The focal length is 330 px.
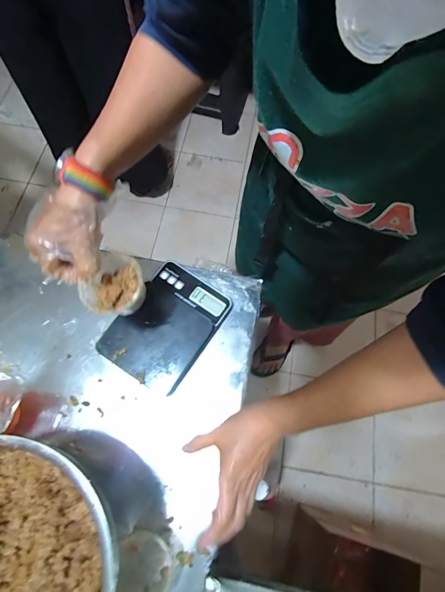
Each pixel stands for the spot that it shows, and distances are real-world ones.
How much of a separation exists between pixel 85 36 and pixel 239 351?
3.315ft

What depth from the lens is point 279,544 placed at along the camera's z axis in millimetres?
966

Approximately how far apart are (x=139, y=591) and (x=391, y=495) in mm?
963

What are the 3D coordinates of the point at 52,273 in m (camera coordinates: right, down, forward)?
(-0.190, -0.026, 0.372)

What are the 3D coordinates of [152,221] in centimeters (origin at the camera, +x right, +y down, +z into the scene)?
(-29.0, -31.0, 137.4)

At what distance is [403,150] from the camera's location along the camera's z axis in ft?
0.621

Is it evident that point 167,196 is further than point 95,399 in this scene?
Yes

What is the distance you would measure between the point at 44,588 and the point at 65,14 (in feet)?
3.838

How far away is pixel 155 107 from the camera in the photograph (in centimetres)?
35.3

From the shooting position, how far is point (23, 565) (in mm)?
306

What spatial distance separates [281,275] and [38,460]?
18.31 inches

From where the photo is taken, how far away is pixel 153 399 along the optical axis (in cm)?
48.4

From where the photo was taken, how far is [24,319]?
51.2cm

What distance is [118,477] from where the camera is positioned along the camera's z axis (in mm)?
448

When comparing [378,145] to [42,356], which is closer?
[378,145]

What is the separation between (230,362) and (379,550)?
36.33 inches

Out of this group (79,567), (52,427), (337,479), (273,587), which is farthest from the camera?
(337,479)

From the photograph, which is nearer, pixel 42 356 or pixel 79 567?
pixel 79 567

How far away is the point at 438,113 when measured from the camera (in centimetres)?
16.1

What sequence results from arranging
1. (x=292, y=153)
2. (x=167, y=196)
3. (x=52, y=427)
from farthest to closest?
(x=167, y=196)
(x=52, y=427)
(x=292, y=153)

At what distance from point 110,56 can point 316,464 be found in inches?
57.66

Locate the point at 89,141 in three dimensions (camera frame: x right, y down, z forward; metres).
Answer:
(-0.133, -0.156, 0.332)

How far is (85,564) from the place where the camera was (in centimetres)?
31.4
